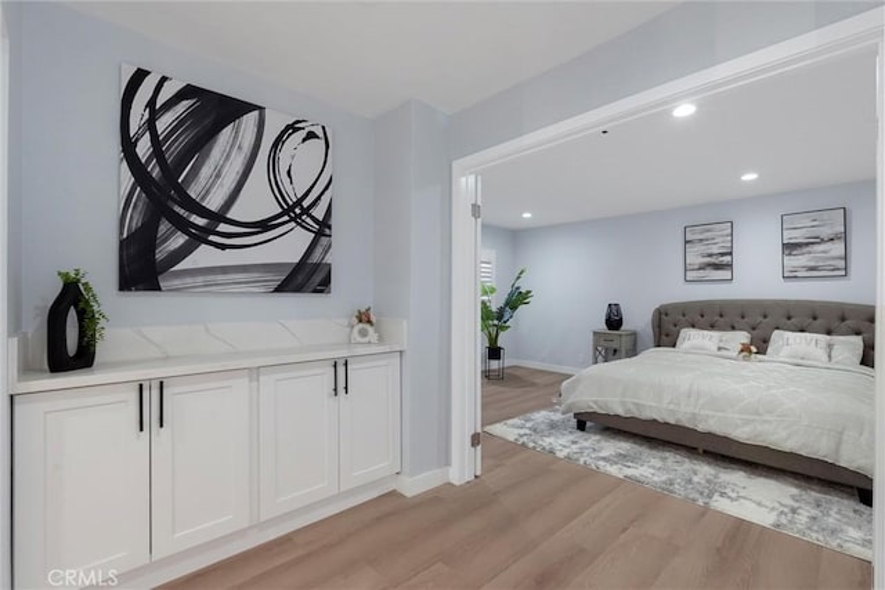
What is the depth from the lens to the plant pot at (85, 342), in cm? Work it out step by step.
Edge pixels: (71, 281), (71, 371)
Physical size parallel to the image plane ≈ 35.6 cm
Apparent size = 371 - 281 = 90 px
Focal length ≈ 400 px
Distance from the camera = focal length · physical size / apparent size = 400 · 35.6 / 90 = 158.2 cm
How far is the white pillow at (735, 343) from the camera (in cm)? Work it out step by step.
Edge pixels: (718, 342), (750, 342)
Physical size parallel to the image plane ≈ 37.1 cm
Apparent size = 750 - 718 = 32 px
Distance from the camera = focal length · physical size / apparent size = 400 · 37.1 / 32 = 463.8 cm
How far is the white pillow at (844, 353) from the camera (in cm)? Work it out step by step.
Edge pixels: (830, 350), (863, 350)
Physical size parallel to the image plane ≈ 32.3 cm
Apparent size = 863 - 830 = 33 px
Distance from the camera = focal length · physical size / apparent size = 400 · 32.3 / 33 = 391.5 cm
